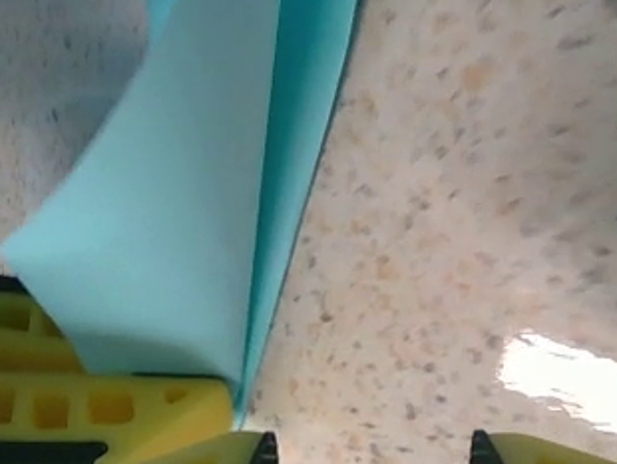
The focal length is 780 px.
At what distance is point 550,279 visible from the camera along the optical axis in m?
0.115

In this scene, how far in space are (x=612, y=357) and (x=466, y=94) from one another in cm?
4.5

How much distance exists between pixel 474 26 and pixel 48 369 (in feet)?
0.385

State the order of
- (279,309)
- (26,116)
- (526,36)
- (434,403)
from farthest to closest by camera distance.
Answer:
1. (26,116)
2. (279,309)
3. (434,403)
4. (526,36)

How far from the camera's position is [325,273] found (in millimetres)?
157

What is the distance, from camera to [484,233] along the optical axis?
0.123 metres

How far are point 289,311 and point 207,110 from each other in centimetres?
5.9

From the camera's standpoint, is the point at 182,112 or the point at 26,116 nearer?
the point at 182,112

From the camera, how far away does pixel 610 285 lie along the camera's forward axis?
10.7 cm

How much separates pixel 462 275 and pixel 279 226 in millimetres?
45

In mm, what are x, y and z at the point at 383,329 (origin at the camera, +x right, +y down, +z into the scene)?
(14, 18, 147)

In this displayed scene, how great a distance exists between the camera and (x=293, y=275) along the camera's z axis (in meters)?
0.166

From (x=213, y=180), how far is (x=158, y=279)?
0.025 m

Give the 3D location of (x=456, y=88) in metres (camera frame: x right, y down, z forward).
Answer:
(0.023, -0.023, 0.121)

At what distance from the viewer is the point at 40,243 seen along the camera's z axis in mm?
134

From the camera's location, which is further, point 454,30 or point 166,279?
point 166,279

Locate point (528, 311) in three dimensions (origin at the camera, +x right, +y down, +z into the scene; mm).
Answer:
(34, 12, 120)

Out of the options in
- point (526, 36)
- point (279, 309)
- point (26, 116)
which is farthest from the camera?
point (26, 116)

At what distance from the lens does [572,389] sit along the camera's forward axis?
11.7 centimetres

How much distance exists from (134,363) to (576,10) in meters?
0.116

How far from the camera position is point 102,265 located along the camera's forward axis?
0.141m

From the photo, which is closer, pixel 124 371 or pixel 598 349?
pixel 598 349

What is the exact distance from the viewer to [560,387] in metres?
0.118
